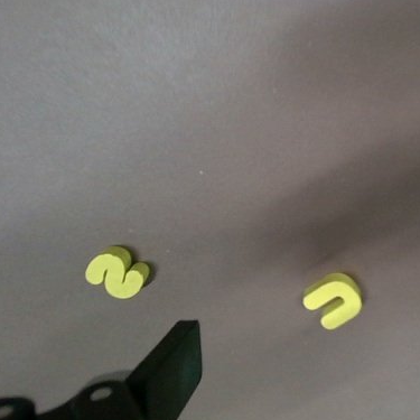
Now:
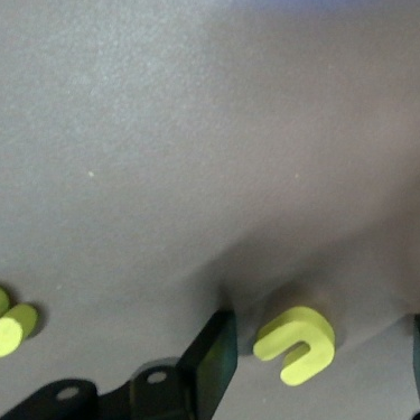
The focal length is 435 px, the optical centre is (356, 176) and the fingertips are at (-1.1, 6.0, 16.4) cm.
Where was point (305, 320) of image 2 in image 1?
[341, 281]
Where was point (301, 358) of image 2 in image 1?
[337, 309]
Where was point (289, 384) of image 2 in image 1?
[327, 328]
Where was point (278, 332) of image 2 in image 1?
[321, 289]
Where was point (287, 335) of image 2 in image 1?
[327, 292]
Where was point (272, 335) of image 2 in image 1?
[317, 291]
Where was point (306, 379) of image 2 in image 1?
[340, 324]
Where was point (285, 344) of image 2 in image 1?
[325, 298]
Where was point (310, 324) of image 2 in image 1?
[345, 284]
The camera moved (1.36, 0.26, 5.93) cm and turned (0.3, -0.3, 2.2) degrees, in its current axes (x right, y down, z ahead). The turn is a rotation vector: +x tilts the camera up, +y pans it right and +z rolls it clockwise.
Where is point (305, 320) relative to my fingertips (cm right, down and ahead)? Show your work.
Same point in image 1: (341, 281)
Lens distortion: small
Corrected for the turn = (341, 281) rotated by (-0.3, 0.3, -2.2) degrees = (347, 284)
Disparity in x = 347 − 305 = 42 px
Pixels from centre = 347 − 356 = -9 px
Depth = (focal length × move right − pixels from centre × move ahead) / disparity = (435 × 1.36 − (-9) × 5.93) / 42 = (591.6 − (-53.37)) / 42 = 644.97 / 42 = 15.4 cm
Right of the camera = (x − centre x) × depth / focal length = (305 − 356) × 15.4 / 435 = -1.8 cm
Down from the camera = (y − centre y) × depth / focal length = (320 − 176) × 15.4 / 435 = 5.1 cm
Offset = (right, down, depth) − fingertips = (-1.8, 5.1, 15.4) − (-1.1, 6.0, 16.4) = (-0.7, -0.9, -1.0) cm
Would the fingertips close on that exact spot? yes
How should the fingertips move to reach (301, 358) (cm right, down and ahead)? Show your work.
Same point in image 1: (337, 309)
Lens distortion: small
Corrected for the turn = (337, 309) rotated by (-0.3, 0.3, -2.2) degrees = (344, 312)
Disparity in y = 312 − 358 = -46 px
Pixels from centre = 312 − 176 = 136 px
Depth = (focal length × move down − pixels from centre × move ahead) / disparity = (435 × 0.26 − 136 × 5.93) / (-46) = (113.1 − 806.48) / (-46) = -693.38 / (-46) = 15.1 cm
Right of the camera = (x − centre x) × depth / focal length = (301 − 356) × 15.1 / 435 = -1.9 cm
Down from the camera = (y − centre y) × depth / focal length = (358 − 176) × 15.1 / 435 = 6.3 cm
Offset = (right, down, depth) − fingertips = (-1.9, 6.3, 15.1) − (-1.1, 6.0, 16.4) = (-0.8, 0.3, -1.3) cm
Would the fingertips close on that exact spot? yes
